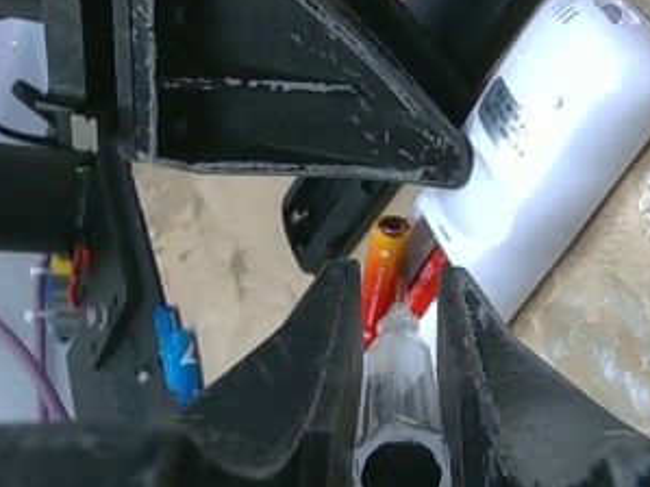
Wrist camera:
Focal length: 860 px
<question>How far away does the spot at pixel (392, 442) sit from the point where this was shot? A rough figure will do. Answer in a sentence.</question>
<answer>The range from the camera to the spot at pixel (392, 442) is 11 cm.</answer>
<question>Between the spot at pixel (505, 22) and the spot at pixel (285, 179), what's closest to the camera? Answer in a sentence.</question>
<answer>Between the spot at pixel (285, 179) and the spot at pixel (505, 22), the nearer to the camera turns out to be the spot at pixel (505, 22).</answer>
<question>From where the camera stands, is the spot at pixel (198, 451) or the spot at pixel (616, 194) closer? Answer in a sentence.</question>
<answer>Comparing the spot at pixel (198, 451) and the spot at pixel (616, 194), the smaller distance from the camera belongs to the spot at pixel (198, 451).</answer>
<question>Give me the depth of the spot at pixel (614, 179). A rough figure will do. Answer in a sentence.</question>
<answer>The estimated depth of the spot at pixel (614, 179) from the camera is 19 cm.</answer>
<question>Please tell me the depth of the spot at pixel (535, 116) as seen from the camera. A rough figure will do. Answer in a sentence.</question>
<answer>In camera coordinates, the spot at pixel (535, 116) has a depth of 19 cm.</answer>
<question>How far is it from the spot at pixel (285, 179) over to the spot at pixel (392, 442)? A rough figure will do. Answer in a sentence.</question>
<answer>The Euclidean distance from the spot at pixel (285, 179) to the spot at pixel (392, 442) measures 24 cm.</answer>
